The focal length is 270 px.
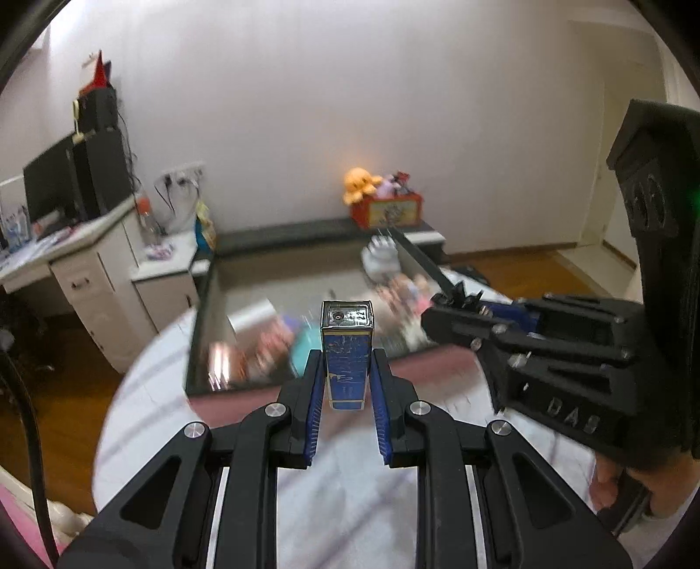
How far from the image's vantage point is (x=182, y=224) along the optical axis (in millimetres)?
1144

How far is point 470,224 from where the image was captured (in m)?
1.628

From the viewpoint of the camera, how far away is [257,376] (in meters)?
0.208

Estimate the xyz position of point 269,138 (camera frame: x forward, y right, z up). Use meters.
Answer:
(1.063, -0.340, 0.684)

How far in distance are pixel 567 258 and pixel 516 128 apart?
1.396 metres

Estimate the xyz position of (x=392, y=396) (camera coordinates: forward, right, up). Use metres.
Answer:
(0.085, 0.016, -0.036)

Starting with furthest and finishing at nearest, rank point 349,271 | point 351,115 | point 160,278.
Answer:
point 351,115 > point 160,278 > point 349,271

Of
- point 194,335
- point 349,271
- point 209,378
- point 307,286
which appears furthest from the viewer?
point 349,271

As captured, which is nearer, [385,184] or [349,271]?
[349,271]

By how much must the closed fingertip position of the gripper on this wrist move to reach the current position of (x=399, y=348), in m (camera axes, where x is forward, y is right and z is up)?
(0.084, 0.046, -0.015)

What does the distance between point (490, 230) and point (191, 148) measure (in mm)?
1910

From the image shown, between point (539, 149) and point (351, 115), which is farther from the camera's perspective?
point (539, 149)

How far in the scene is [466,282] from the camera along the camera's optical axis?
0.371 metres

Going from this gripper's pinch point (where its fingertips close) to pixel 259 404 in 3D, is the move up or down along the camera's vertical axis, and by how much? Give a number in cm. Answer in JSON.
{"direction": "down", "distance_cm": 5.4}

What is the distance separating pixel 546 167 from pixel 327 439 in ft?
7.586

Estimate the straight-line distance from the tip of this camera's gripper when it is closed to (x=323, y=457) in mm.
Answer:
110

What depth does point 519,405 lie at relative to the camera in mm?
72

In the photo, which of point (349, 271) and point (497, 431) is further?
point (349, 271)

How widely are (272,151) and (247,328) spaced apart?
1117 millimetres

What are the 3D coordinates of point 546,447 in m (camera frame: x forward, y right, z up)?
(0.158, 0.183, -0.144)

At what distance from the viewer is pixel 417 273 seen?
1.107ft

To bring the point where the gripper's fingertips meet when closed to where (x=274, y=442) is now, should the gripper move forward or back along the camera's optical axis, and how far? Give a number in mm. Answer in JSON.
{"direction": "back", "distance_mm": 64}

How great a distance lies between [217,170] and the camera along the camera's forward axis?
107.6 centimetres

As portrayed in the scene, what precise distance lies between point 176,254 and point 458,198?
157.5 cm

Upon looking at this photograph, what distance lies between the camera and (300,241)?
365mm

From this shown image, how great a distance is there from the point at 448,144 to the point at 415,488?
1.569 m

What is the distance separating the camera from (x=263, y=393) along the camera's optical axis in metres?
0.181
